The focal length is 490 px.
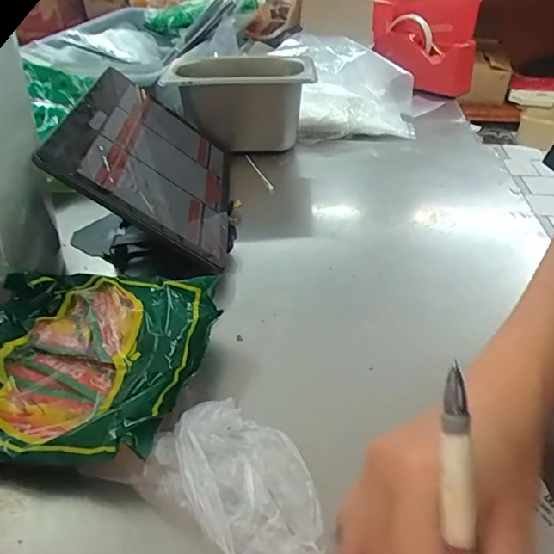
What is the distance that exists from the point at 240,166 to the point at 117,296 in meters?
0.282

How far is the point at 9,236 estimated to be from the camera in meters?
0.329

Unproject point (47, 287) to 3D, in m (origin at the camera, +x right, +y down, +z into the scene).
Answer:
(-0.163, 0.008, 0.346)

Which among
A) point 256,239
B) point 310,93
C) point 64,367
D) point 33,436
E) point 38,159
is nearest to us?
point 33,436

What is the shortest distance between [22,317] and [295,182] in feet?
1.130

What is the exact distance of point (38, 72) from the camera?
599 millimetres

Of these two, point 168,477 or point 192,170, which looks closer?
point 168,477

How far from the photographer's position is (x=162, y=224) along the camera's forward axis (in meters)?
0.386

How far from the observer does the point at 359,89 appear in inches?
30.31

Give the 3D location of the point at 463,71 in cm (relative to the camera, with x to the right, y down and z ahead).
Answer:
(30.7, -33.8, 80.2)

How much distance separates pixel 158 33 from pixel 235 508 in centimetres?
84.1

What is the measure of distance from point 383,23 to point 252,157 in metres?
0.461

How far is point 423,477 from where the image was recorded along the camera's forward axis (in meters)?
0.192

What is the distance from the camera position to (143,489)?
0.255 metres

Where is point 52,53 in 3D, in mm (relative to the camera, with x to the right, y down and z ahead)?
(-291, -290, 632)

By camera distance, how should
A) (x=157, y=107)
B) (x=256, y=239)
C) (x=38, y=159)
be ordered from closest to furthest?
(x=38, y=159) → (x=256, y=239) → (x=157, y=107)

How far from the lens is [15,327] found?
0.328m

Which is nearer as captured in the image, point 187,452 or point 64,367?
point 187,452

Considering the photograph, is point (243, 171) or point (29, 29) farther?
point (29, 29)

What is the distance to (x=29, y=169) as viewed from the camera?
0.340m

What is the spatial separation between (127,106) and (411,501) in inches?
17.42

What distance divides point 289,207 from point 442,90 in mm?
432

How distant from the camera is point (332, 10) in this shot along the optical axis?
0.969 m
